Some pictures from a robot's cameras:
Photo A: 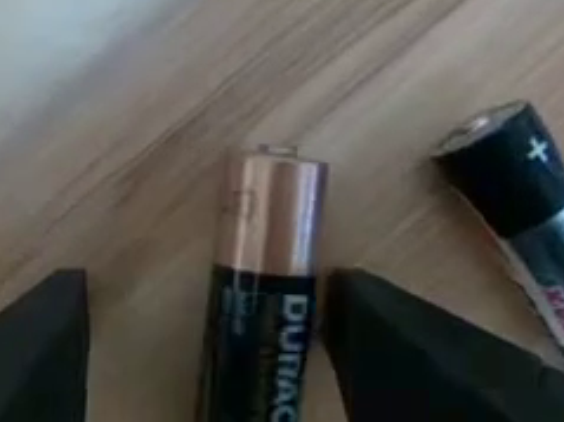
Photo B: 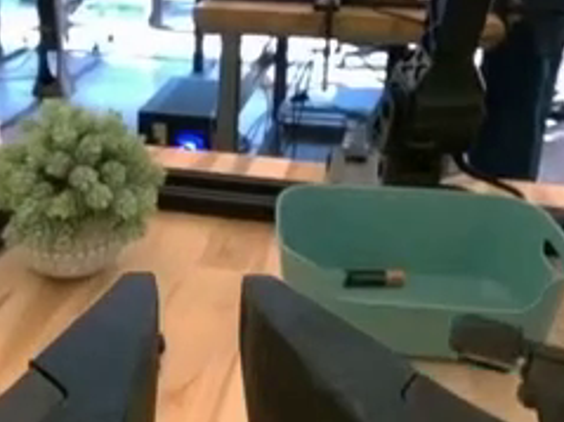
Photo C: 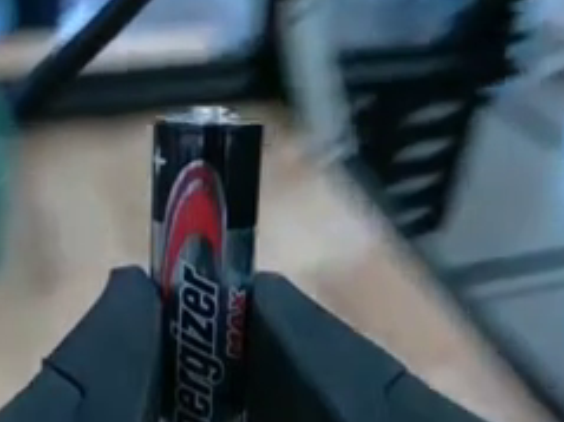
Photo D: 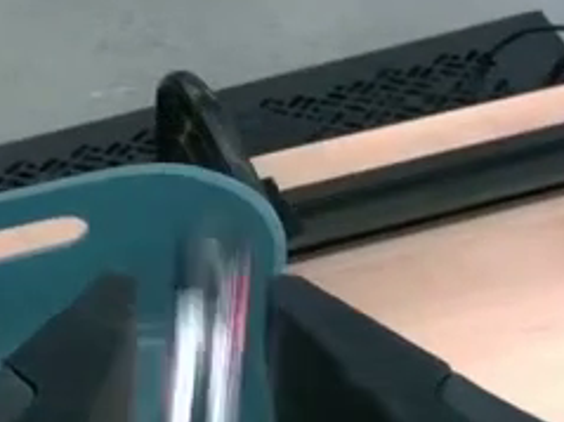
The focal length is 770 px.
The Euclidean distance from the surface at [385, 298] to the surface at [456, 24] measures 130.0 centimeters.
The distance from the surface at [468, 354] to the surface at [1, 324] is 15.3 centimeters.
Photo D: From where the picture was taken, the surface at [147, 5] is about 144.3 centimeters away.
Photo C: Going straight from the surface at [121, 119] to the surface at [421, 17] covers 31.0 centimeters.
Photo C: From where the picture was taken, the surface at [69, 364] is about 7.4 centimeters away.
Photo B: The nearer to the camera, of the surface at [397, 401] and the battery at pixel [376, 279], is the surface at [397, 401].
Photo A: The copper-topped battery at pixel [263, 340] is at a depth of 9.7 centimeters.
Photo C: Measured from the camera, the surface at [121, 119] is 66.5 centimeters away.
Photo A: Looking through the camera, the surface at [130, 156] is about 10.0 centimeters away.
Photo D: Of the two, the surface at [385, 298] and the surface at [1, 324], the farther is the surface at [385, 298].
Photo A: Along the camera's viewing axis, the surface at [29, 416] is 7.3 centimeters out.
